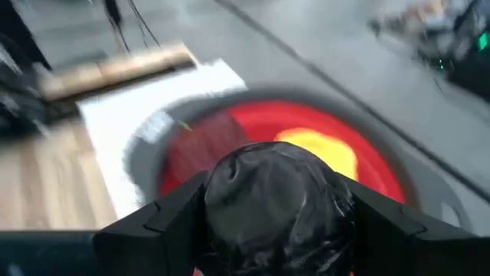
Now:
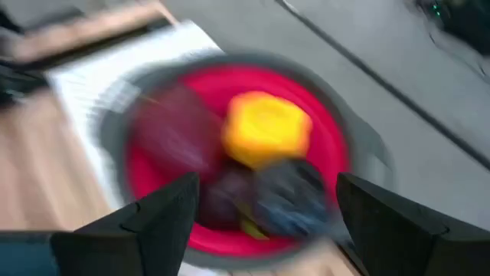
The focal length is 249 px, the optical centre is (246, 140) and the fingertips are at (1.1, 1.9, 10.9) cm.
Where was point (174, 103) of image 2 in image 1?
[216, 133]
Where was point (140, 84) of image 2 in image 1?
[178, 113]
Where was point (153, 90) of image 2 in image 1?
[193, 118]
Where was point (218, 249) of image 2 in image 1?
out of view
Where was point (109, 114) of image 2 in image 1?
[140, 141]
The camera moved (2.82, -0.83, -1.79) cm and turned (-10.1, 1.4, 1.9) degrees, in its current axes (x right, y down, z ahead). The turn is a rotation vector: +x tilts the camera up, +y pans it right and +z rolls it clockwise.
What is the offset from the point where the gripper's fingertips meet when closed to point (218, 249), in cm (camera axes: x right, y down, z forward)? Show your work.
Same point in image 1: out of view, so can't triangulate
Estimated depth ~ 16.4 cm
Right of the camera = (x - centre x) * depth / focal length = (218 - 246) * 16.4 / 249 = -1.8 cm
Down from the camera = (y - centre y) * depth / focal length = (249 - 140) * 16.4 / 249 = 7.2 cm
From the fingertips = (right, down, depth) - fingertips = (-1.8, 7.2, 16.4) - (1.1, 1.9, 10.9) = (-2.9, 5.3, 5.5) cm
If I closed now, would that point be between the fingertips? no
